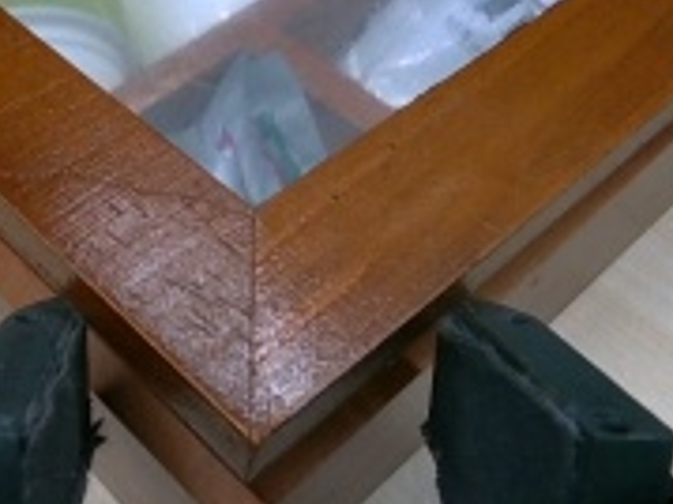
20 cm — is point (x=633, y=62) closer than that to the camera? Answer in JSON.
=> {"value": true}
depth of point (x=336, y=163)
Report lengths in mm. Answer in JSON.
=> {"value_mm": 97}
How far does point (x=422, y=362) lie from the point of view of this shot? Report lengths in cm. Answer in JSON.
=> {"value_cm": 9.5}
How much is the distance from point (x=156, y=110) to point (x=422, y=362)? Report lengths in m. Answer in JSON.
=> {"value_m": 0.065}
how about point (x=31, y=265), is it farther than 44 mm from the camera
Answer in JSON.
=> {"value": true}
